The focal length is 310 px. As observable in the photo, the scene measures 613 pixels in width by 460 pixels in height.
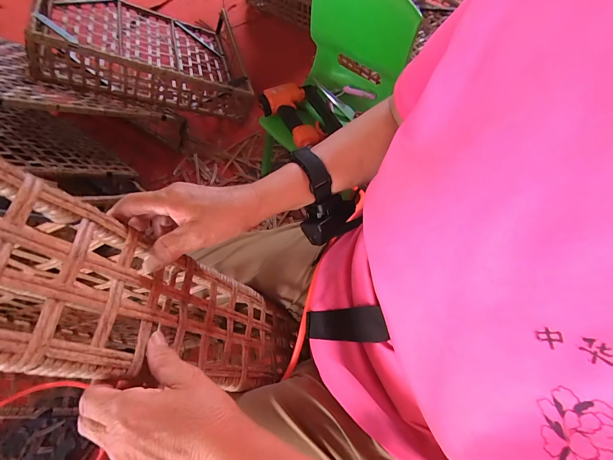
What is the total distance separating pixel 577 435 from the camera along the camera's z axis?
14.4 centimetres

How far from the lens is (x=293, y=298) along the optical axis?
467mm

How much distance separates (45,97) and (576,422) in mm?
1045

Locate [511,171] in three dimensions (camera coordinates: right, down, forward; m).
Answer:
(0.116, -0.033, 0.175)

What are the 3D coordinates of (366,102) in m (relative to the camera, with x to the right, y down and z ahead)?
(0.167, -0.353, 0.860)

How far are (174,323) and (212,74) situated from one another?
4.363 feet

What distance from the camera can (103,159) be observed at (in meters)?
0.957

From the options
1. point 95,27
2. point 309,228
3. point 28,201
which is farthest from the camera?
point 95,27

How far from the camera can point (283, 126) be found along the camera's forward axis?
825 millimetres

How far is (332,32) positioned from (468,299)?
2.718ft

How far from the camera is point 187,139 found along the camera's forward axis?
1.149 m

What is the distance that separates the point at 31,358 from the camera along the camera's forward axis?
0.666ft

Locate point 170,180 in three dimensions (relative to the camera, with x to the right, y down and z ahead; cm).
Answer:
(-52.6, -19.1, 119.7)

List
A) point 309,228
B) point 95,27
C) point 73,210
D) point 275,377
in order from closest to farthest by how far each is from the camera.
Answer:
point 73,210 → point 309,228 → point 275,377 → point 95,27

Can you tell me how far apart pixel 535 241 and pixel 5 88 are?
102.7cm

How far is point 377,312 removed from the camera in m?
0.272

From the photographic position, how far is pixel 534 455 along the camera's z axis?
0.158 metres

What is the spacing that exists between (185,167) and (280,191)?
0.943m

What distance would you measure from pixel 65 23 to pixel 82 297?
52.23 inches

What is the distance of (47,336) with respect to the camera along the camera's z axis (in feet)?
0.695

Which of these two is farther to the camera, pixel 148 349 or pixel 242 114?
pixel 242 114

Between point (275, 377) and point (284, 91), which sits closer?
point (275, 377)

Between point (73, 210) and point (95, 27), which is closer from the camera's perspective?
point (73, 210)
